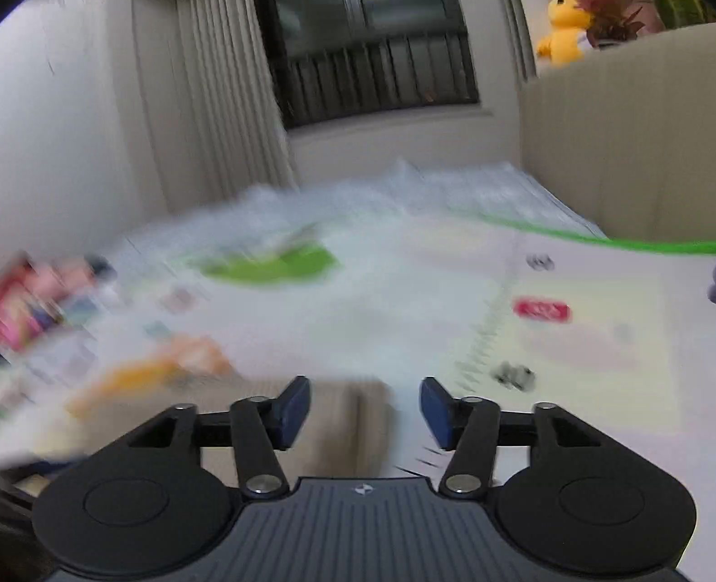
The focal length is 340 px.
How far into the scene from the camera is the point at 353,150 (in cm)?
199.9

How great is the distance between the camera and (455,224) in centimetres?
51.8

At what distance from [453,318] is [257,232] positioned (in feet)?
2.101

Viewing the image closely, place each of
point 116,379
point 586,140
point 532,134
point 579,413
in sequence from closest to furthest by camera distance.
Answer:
point 579,413
point 116,379
point 586,140
point 532,134

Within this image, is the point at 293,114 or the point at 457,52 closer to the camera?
the point at 457,52

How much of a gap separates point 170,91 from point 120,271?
5.258 feet

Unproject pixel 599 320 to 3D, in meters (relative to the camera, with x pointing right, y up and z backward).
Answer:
(0.217, -0.024, -0.247)

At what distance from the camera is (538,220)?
520mm

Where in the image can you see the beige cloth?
(342, 423)

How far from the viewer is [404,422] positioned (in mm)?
216

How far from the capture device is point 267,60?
1.878m

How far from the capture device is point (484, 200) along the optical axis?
0.691 m

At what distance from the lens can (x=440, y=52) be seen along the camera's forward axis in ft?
5.536

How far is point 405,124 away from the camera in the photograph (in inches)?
73.42

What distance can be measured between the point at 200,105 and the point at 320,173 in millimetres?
1010

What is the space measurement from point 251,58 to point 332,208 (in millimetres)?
1658

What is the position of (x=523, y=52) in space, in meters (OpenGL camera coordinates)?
(0.907, 1.341, -1.367)

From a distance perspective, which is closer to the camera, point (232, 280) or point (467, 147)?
point (232, 280)
